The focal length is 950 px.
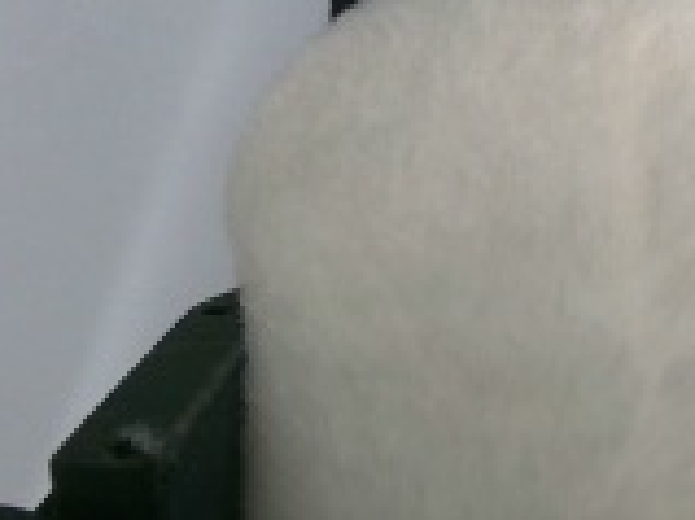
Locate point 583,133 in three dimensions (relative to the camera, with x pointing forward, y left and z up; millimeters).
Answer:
(74, -19, 10)

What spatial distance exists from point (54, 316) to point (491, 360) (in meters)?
0.178

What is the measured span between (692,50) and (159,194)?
188mm

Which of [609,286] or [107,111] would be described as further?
[107,111]

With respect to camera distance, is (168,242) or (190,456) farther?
(168,242)

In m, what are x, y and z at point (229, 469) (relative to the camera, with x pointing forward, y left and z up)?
(0.084, 0.010, -0.018)

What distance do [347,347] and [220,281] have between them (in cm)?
15.5

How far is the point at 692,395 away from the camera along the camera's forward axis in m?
0.068

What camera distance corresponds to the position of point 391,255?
0.079 metres

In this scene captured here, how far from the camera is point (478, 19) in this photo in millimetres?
83

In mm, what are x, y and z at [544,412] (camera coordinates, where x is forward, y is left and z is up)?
(72, -15, -12)

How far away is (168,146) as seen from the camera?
0.837ft

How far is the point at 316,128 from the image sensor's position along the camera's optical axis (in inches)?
3.47

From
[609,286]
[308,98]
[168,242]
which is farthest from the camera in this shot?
[168,242]

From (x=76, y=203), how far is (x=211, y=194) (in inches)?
1.30

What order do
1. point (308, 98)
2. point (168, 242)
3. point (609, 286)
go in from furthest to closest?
point (168, 242), point (308, 98), point (609, 286)

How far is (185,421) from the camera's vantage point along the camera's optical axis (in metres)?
0.076

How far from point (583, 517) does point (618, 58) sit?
37 mm

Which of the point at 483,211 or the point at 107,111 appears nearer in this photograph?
the point at 483,211

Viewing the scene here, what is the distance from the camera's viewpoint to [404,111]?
0.083 m

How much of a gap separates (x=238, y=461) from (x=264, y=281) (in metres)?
0.016

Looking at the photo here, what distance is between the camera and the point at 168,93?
0.264 meters

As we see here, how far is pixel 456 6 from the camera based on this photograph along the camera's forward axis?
86mm
